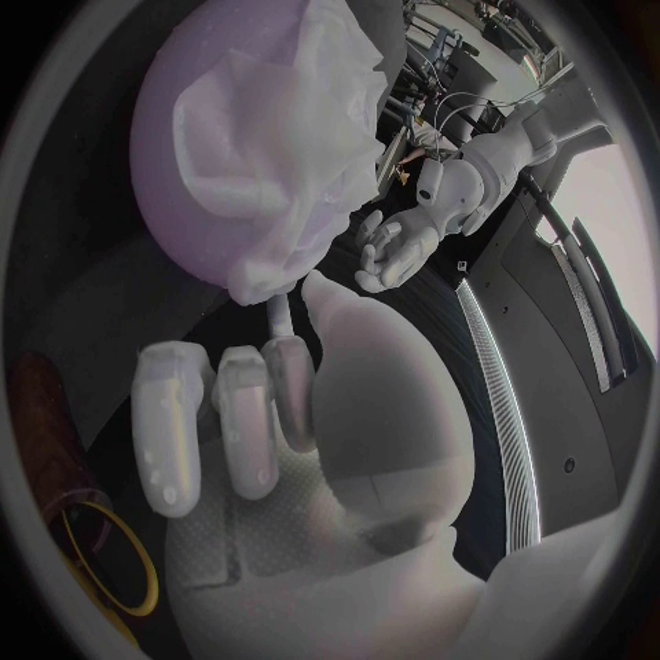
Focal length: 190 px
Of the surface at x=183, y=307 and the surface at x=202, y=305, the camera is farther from the surface at x=202, y=305.
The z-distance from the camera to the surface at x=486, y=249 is 1.86 m.
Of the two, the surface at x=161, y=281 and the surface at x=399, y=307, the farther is the surface at x=399, y=307.
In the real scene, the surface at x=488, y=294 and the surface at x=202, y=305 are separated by 2.50 m, point to point.
